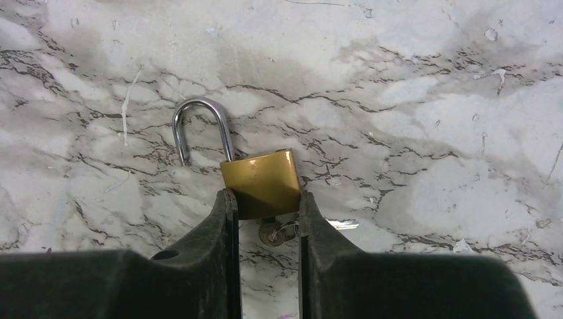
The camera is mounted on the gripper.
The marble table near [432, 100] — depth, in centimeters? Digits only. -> 14.4
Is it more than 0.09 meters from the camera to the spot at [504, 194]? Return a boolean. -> true
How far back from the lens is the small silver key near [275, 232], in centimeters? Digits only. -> 14.9
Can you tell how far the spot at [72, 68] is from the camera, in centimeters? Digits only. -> 14.8
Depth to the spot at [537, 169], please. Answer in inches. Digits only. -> 5.8
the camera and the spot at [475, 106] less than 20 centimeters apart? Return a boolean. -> true
